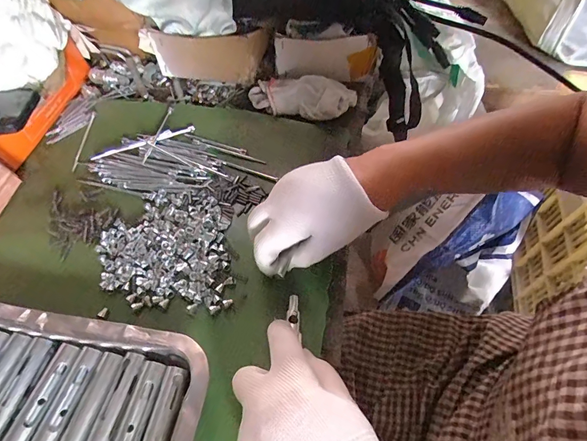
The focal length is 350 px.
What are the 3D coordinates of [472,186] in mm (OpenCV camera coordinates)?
(177, -34, 349)

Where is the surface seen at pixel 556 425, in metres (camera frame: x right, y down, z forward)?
(0.138, 0.108, 0.187)

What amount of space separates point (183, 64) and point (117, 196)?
0.192 metres

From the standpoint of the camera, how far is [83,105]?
444mm

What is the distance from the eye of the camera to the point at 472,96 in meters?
0.612

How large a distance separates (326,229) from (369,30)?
0.950 ft

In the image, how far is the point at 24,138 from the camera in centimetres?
39.2

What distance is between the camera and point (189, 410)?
0.812 ft

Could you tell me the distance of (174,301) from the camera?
0.311 metres

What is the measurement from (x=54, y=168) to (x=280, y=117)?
26.4cm

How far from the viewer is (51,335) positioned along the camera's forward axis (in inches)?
11.05

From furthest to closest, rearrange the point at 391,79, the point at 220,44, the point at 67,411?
1. the point at 391,79
2. the point at 220,44
3. the point at 67,411

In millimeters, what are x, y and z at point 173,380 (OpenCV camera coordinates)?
(-89, 119, 264)

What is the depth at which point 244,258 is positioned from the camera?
33.5 centimetres

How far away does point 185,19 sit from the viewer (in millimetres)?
390

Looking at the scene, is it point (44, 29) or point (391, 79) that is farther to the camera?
point (391, 79)

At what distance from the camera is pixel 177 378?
0.868 feet

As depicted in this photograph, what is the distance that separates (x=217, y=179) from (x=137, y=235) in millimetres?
99

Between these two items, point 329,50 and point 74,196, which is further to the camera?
point 329,50

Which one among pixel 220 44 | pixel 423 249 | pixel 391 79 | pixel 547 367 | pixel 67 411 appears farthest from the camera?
pixel 423 249

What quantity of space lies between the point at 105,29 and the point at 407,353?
1.747ft

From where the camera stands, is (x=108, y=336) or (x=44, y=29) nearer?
(x=108, y=336)

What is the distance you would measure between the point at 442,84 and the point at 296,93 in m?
0.358
